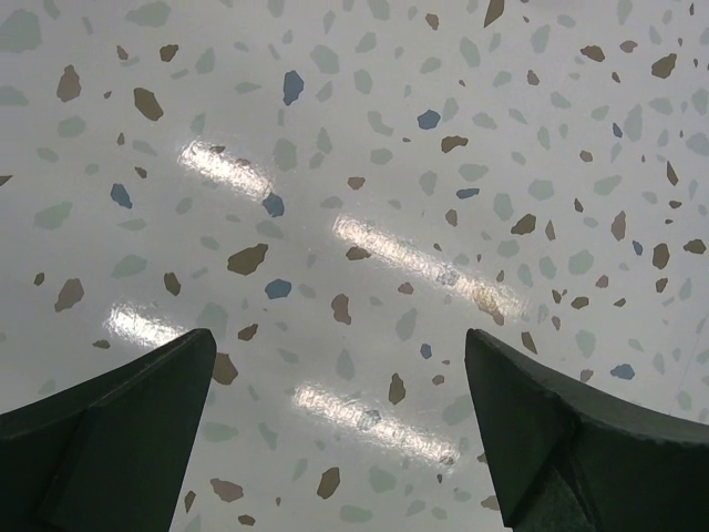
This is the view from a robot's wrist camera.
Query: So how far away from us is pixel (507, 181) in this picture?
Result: 289 mm
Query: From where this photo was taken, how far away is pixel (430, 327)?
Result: 279 mm
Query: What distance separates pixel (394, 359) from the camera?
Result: 275 mm
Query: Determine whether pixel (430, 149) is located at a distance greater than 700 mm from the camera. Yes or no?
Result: no
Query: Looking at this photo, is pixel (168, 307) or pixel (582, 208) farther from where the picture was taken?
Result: pixel (582, 208)
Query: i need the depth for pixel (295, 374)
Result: 264 mm
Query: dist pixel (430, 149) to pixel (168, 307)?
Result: 188 mm
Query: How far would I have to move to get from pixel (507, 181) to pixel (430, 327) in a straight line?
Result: 111 mm
